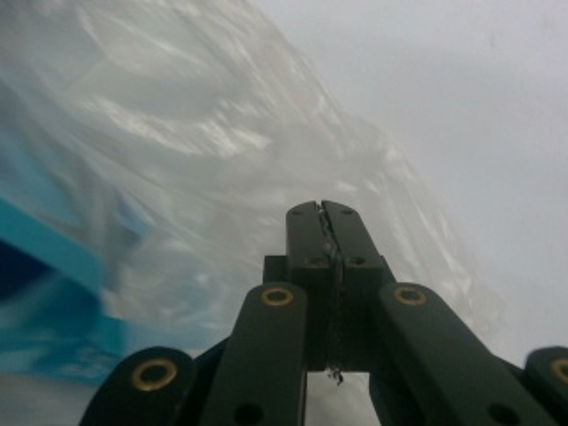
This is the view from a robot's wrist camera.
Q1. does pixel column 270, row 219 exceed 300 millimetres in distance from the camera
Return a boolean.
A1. False

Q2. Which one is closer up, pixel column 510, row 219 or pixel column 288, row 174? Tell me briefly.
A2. Pixel column 510, row 219 is the nearer one.

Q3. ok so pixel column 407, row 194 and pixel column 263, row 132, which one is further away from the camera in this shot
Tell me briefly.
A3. The more distant is pixel column 263, row 132.

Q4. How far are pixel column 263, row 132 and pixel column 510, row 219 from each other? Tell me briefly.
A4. Straight line: 115 millimetres.

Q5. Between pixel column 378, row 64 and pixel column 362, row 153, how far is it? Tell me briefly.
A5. I'd say 62 millimetres.

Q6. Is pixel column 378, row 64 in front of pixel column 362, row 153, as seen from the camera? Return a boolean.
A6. False

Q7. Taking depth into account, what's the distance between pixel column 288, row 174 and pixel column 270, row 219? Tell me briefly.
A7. Estimated: 24 millimetres.

